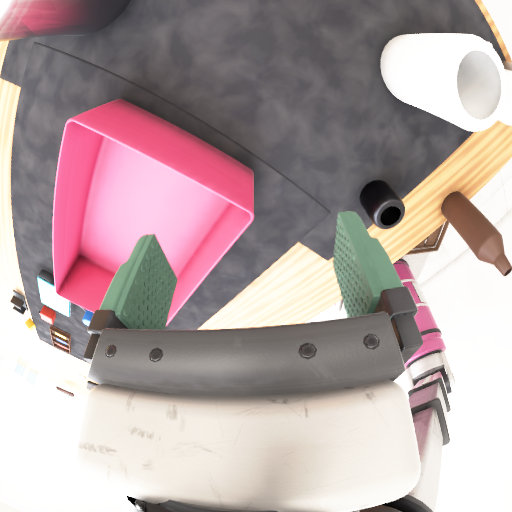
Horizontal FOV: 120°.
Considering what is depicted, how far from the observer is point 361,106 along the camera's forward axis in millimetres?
254

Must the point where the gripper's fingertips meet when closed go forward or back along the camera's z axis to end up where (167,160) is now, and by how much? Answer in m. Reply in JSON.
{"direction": "forward", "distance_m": 0.075}

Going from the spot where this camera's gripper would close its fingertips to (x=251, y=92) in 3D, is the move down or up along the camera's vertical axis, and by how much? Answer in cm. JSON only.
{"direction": "up", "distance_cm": 19.3}

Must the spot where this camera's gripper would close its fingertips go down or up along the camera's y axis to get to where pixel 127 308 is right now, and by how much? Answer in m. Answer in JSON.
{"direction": "down", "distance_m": 0.026}

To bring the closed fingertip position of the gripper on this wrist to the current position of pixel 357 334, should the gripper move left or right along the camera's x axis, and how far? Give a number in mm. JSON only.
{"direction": "right", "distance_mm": 32}

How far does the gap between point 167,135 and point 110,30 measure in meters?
0.18

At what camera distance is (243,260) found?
0.44 metres

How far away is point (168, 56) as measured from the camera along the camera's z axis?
20.8 cm

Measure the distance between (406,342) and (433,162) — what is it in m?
0.38

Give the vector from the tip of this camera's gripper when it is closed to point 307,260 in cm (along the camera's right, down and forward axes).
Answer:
(10.2, 1.2, 32.2)

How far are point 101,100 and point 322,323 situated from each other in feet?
1.18

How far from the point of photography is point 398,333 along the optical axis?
0.07m

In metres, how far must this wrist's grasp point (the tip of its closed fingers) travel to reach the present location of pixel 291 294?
0.41

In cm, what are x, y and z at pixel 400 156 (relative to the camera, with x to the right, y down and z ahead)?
(21.5, -14.8, 29.8)

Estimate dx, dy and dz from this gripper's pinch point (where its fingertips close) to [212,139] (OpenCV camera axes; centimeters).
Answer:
(-5.2, -14.7, 15.7)

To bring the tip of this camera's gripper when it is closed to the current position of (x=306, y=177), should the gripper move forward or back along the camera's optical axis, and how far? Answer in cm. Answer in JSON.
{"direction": "forward", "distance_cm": 19.9}

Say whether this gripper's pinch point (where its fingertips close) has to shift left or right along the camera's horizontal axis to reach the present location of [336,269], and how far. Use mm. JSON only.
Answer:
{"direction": "right", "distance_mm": 49}

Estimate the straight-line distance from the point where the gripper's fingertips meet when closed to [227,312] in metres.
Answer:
0.47

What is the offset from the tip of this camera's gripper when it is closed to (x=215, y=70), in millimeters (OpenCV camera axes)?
(-43, -215, 96)

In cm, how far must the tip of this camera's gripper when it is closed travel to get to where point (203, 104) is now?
23.0
